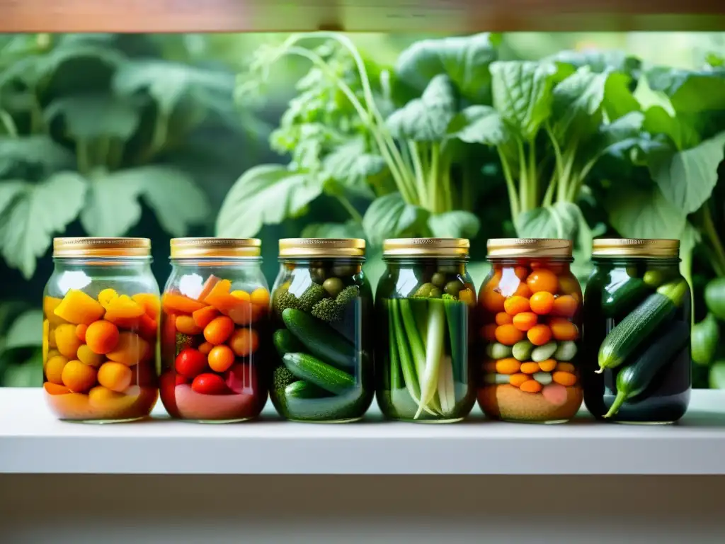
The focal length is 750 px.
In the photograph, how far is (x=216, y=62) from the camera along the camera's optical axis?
1.39 meters

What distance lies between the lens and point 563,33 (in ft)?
4.48

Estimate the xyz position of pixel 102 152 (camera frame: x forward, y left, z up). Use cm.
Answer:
(138, 48, 22)

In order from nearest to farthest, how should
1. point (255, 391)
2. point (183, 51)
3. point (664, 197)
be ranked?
point (255, 391) → point (664, 197) → point (183, 51)

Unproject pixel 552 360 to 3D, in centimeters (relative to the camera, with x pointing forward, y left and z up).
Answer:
(76, -19, -9)

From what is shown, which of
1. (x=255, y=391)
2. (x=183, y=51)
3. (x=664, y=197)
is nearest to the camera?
(x=255, y=391)

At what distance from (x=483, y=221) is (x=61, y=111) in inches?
31.2

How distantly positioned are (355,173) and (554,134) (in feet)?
1.06

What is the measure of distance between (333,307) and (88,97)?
0.85 metres

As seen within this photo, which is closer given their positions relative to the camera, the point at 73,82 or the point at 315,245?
the point at 315,245

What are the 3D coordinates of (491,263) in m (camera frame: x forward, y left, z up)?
(0.83, -0.14, 0.01)

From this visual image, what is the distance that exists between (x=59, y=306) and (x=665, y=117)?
3.09ft

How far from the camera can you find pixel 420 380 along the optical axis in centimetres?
78

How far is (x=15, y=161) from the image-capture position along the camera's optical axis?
1348 millimetres

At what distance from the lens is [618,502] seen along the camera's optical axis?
90 cm

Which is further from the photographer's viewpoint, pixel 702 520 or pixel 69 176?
pixel 69 176

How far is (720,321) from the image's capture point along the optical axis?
4.12 feet

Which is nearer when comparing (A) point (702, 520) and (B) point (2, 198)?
(A) point (702, 520)

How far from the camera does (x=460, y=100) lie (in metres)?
1.27

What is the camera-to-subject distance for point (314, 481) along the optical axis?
896 mm

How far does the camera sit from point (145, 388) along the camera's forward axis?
31.4 inches

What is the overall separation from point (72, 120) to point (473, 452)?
1016mm

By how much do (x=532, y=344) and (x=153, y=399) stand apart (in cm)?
41
